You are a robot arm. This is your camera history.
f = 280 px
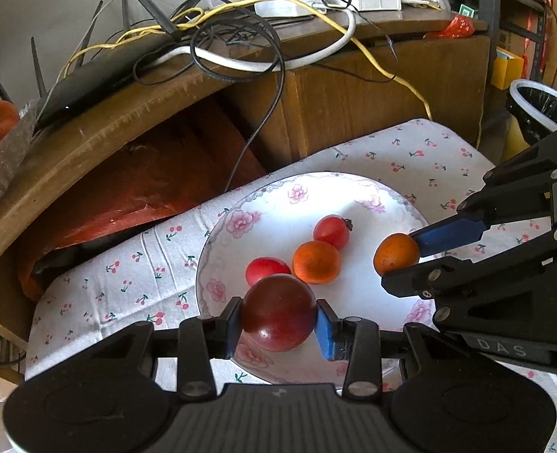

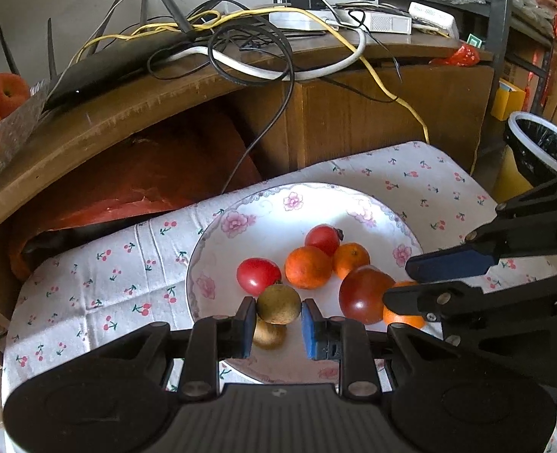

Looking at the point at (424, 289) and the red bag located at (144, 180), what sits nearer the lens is the point at (424, 289).
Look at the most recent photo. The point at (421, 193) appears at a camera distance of 28.5 centimetres.
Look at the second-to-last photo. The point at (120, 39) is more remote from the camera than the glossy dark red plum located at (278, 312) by 16.3 centimetres.
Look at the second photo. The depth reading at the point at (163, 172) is 29.1 centimetres.
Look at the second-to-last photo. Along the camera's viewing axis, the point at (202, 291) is 19.8 centimetres out.
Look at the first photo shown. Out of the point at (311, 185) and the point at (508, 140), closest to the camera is the point at (311, 185).
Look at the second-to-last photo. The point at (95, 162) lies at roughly 17.1 centimetres from the camera.
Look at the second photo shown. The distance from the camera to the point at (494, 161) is 61.0 centimetres.
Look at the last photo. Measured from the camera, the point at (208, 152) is 38.8 centimetres away.
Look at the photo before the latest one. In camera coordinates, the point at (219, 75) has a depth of 16.4 centimetres.
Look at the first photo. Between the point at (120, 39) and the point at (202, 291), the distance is 37.7 centimetres.
